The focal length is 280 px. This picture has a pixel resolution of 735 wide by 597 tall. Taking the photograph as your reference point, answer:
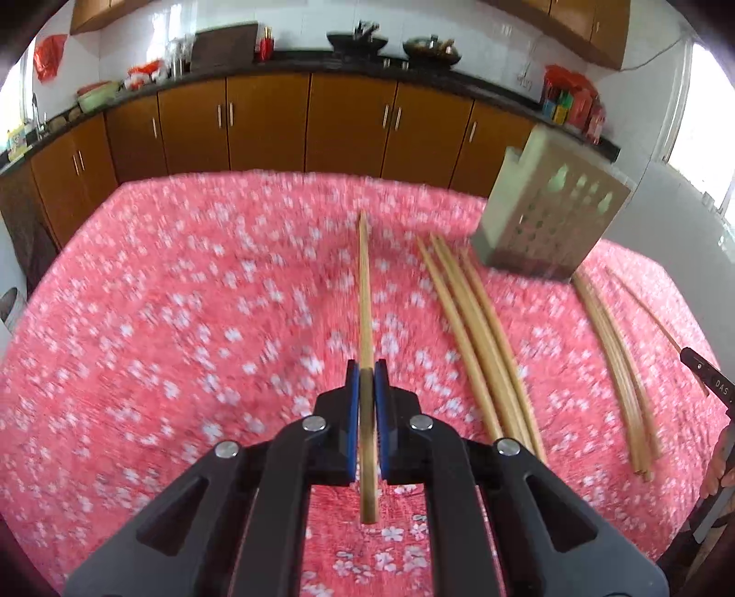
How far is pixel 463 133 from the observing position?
1.142 metres

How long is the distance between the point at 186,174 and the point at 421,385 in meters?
1.521

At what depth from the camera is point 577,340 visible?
207mm

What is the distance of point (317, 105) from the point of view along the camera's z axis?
3.282 feet

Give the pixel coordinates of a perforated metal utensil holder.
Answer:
[546,216]

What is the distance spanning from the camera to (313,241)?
0.239m

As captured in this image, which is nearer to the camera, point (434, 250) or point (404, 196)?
point (434, 250)

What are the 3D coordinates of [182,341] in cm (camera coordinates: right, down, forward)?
(-12.0, 2.7, 15.5)

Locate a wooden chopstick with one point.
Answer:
[365,294]

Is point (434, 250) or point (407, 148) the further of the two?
point (407, 148)

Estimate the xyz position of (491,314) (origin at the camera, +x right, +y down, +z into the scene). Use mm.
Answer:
(98, 12, 207)

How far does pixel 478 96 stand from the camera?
0.989m

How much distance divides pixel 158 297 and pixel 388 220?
0.225 m

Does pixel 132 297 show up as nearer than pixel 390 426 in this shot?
No

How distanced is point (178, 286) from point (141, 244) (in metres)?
0.090

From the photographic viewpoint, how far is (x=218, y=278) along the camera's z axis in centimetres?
19.6

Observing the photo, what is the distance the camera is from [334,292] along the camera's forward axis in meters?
0.204

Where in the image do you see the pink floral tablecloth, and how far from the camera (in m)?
(183, 298), 0.177 m

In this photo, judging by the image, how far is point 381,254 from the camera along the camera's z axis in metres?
0.241

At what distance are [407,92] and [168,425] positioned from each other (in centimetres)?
134.1
